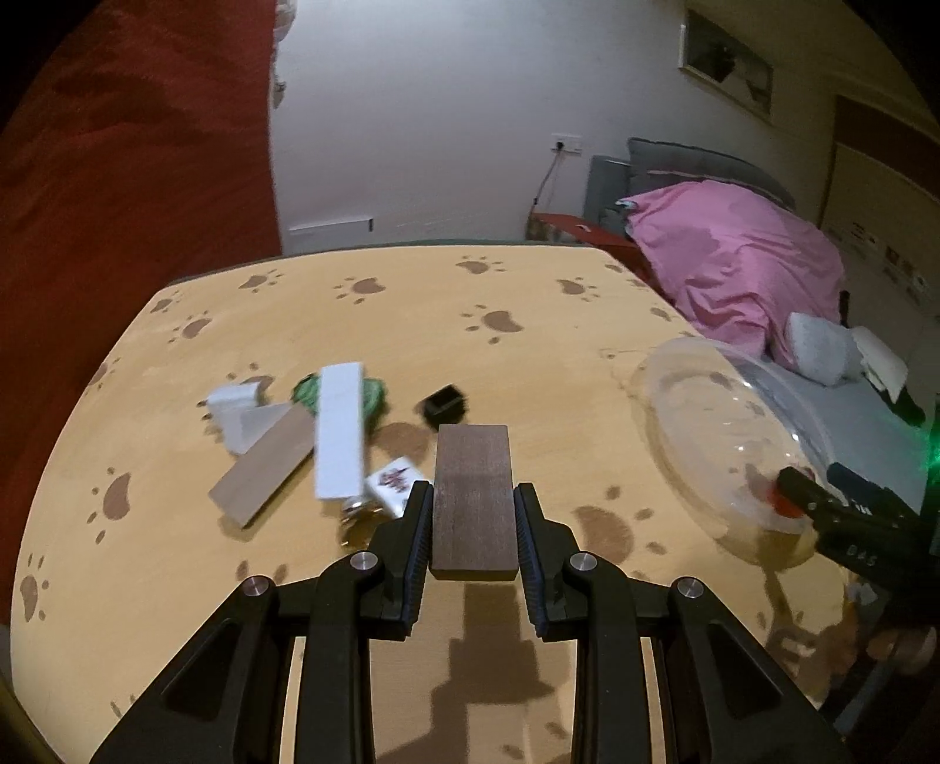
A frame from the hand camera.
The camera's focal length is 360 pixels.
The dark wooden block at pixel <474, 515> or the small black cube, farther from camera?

the small black cube

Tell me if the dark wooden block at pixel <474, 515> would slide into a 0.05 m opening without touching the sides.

yes

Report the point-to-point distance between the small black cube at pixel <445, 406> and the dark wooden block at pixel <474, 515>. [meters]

approx. 0.139 m

